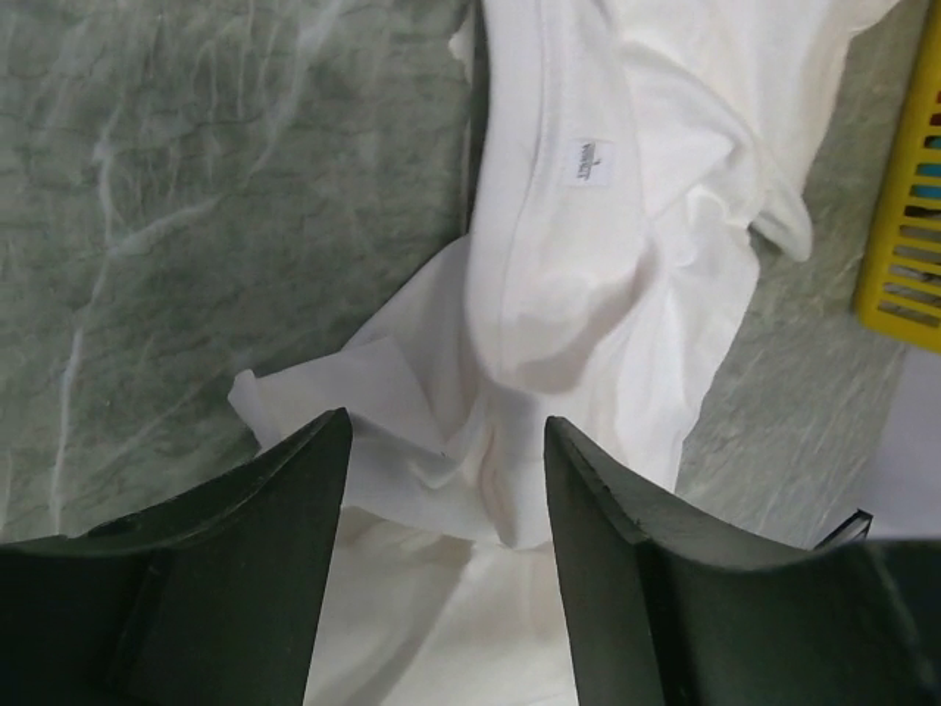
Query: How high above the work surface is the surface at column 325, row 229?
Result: 0.0 cm
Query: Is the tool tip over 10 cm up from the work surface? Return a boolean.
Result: false
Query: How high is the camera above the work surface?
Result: 16.7 cm
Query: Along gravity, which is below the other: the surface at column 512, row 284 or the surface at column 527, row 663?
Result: the surface at column 512, row 284
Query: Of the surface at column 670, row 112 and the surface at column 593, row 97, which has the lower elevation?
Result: the surface at column 670, row 112
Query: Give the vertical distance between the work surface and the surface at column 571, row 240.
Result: 3.0 cm
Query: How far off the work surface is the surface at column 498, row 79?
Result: 2.2 cm
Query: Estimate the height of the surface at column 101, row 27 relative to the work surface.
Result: 0.0 cm
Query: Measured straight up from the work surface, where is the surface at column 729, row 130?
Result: 2.7 cm
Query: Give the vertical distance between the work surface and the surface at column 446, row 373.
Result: 2.3 cm
